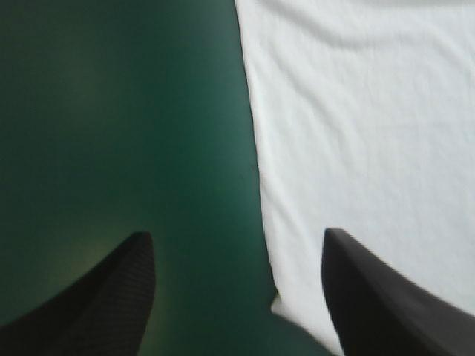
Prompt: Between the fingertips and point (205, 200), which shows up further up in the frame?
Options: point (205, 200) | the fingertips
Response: point (205, 200)

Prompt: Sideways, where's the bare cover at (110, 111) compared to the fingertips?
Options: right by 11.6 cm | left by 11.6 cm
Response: left by 11.6 cm

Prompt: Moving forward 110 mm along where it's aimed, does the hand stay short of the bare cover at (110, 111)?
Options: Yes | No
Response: Yes

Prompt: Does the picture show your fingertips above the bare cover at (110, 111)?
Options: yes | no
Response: no

